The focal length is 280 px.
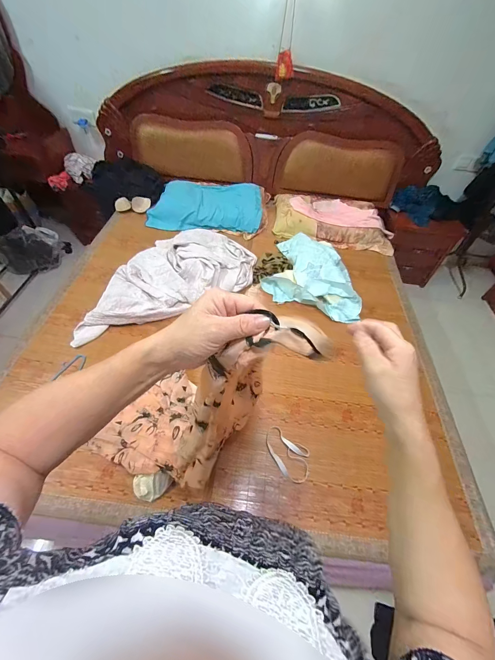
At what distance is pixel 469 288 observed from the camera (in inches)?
82.23

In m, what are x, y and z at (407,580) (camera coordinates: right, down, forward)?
(0.169, 0.265, 0.296)

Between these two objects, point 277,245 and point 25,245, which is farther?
point 25,245

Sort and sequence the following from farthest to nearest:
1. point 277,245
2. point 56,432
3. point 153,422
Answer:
point 277,245, point 153,422, point 56,432

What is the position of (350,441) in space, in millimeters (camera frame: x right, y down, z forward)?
(369, 398, 1000)

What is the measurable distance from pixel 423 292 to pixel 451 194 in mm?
679

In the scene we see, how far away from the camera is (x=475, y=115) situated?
159.6 centimetres

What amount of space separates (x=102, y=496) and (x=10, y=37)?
2.45m

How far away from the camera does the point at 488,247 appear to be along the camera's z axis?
77.43 inches

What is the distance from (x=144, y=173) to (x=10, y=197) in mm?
852

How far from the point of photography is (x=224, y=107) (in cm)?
175.3

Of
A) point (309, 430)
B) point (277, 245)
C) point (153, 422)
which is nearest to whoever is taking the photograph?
point (153, 422)

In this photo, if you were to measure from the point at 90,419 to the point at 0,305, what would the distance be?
6.805 feet

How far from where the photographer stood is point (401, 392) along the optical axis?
300 mm

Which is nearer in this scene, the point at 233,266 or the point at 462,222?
the point at 233,266

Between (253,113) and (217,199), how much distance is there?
0.56m

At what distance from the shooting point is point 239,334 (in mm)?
284

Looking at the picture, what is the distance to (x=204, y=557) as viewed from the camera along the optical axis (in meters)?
0.24

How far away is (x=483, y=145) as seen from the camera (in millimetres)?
1659

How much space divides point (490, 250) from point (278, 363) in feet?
6.17

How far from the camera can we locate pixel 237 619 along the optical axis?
0.21 metres

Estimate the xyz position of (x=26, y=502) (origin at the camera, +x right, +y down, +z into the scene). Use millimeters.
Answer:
(-209, 163, 265)

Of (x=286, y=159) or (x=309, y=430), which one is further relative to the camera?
(x=286, y=159)
